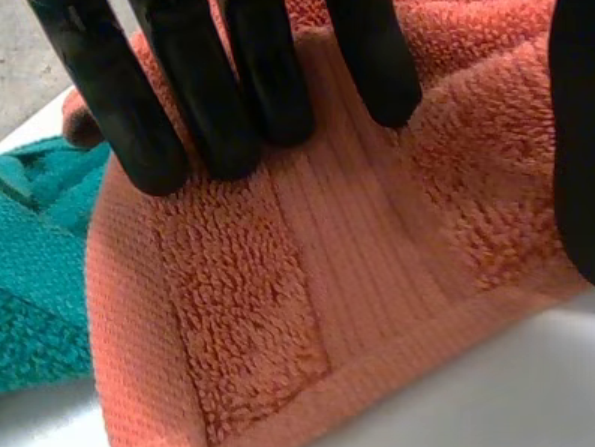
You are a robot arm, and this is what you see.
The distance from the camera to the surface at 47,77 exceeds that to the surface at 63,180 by 12.7 in.
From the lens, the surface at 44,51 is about 21.2 in away.
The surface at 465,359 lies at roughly 4.2 in from the camera.
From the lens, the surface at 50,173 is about 9.1 in away.
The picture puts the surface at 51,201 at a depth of 8.3 in.
